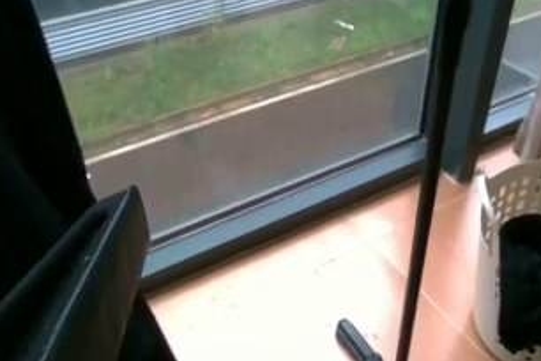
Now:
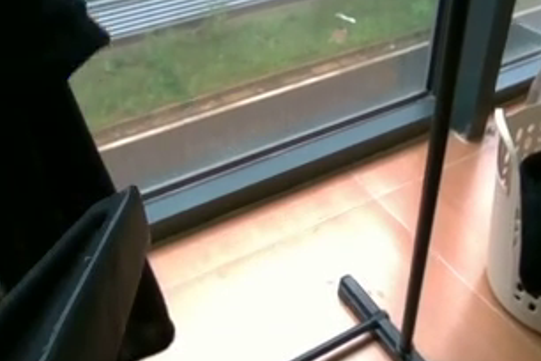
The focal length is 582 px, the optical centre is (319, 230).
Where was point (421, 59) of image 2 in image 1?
[418, 84]
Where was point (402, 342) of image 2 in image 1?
out of view
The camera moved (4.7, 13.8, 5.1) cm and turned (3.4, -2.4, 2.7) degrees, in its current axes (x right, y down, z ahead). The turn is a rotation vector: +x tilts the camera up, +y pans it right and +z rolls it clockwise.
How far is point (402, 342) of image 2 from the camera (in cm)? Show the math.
Same point in image 1: out of view, so can't triangulate
Depth ≈ 101.3 cm
